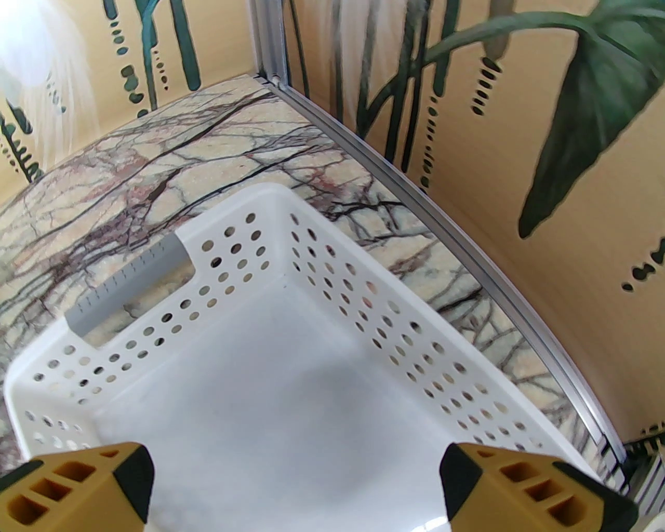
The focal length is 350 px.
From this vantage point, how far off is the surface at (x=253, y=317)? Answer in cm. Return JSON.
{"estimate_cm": 23.8}

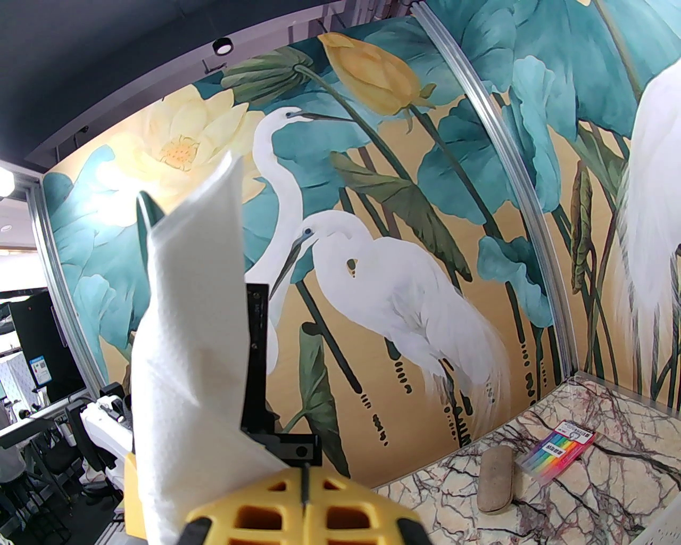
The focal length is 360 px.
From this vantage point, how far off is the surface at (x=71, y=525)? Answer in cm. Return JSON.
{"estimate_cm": 176.0}

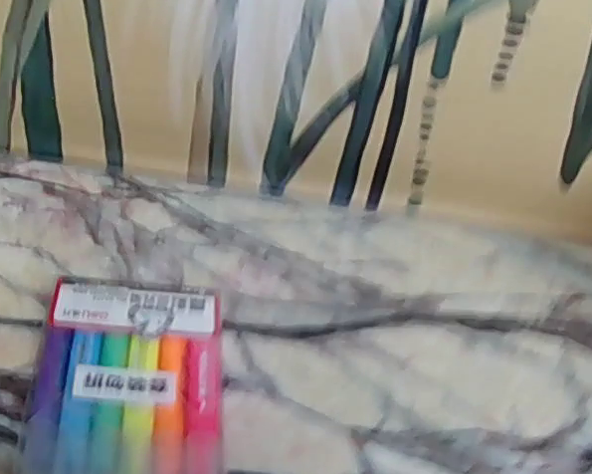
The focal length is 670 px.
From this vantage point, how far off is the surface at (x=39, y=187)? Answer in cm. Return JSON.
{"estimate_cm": 44.1}

